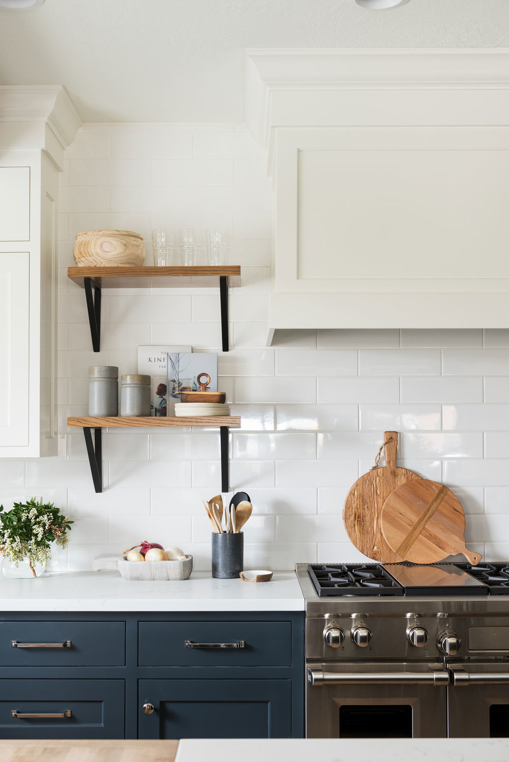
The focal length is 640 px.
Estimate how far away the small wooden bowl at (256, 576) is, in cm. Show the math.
Edges: (239, 575), (272, 575)
Actual span parallel to the image plane ~ 11.7 cm
Span in the image = 272 - 239 = 33 px
Distance = focal length * actual span / span in the image = 640 * 11.7 / 33 = 226.9 cm
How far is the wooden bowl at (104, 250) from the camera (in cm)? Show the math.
Edges: (73, 248), (145, 248)
Actual span parallel to the image plane ~ 26.3 cm
Span in the image = 145 - 73 = 72 px
Distance = focal length * actual span / span in the image = 640 * 26.3 / 72 = 233.8 cm
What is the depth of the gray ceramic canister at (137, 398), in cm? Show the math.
Edges: (135, 374), (135, 416)
Actual span parallel to the image plane ~ 15.6 cm
Span in the image = 416 - 374 = 42 px
Distance = focal length * actual span / span in the image = 640 * 15.6 / 42 = 237.7 cm
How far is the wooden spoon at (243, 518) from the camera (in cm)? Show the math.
Edges: (242, 501), (240, 531)
Actual span parallel to the image plane ~ 11.2 cm
Span in the image = sqrt((242 - 240)**2 + (531 - 501)**2) = 30 px
Distance = focal length * actual span / span in the image = 640 * 11.2 / 30 = 238.9 cm
